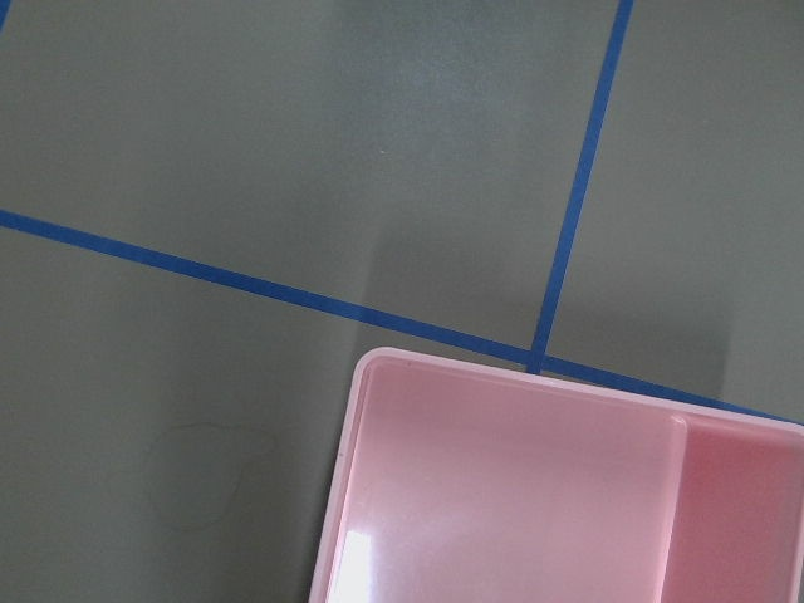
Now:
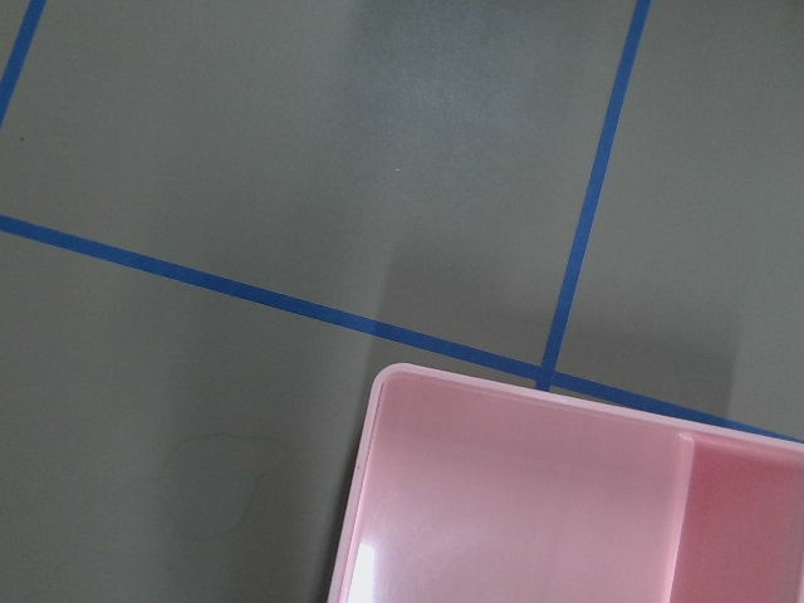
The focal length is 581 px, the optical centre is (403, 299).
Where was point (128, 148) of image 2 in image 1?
[107, 133]
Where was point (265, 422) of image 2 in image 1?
[251, 411]
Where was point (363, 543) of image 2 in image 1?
[350, 532]
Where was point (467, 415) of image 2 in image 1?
[457, 400]
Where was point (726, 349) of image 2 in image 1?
[719, 331]
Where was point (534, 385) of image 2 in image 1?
[524, 368]
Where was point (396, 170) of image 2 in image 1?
[381, 152]
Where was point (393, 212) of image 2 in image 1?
[379, 196]
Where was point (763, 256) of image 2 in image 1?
[756, 236]
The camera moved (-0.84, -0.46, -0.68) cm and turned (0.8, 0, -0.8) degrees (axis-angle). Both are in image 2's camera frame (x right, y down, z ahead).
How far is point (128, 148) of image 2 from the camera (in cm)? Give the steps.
Match in image 1: (107, 133)
Lens distortion: small
Corrected for the turn = (107, 133) rotated by (-0.8, 0, 0.8) degrees = (110, 138)
Shift in x = 110 − 128 = -18 px
Pixels from centre = 110 − 403 = -293 px
Depth = (focal length × move right − pixels from centre × move ahead) / shift = (581 × (-0.84) − (-293) × (-0.68)) / (-18) = (-488.04 − 199.24) / (-18) = -687.28 / (-18) = 38.2 cm
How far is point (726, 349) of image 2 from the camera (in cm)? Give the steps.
Match in image 1: (719, 331)
Lens distortion: small
Corrected for the turn = (719, 331) rotated by (-0.8, 0, 0.8) degrees = (719, 344)
Shift in x = 719 − 726 = -7 px, too small to triangulate
Depth ≈ 41.2 cm
